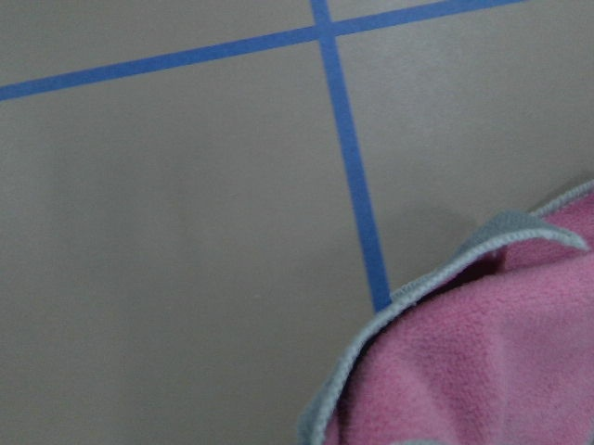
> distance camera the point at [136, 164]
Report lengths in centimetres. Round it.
25 cm
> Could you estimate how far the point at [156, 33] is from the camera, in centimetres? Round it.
27 cm
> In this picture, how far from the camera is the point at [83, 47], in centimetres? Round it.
27 cm
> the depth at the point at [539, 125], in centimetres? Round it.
23 cm
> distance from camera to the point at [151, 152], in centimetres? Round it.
25 cm
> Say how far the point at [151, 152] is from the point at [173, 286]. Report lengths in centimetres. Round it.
8 cm
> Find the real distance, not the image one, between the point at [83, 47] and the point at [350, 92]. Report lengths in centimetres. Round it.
17 cm
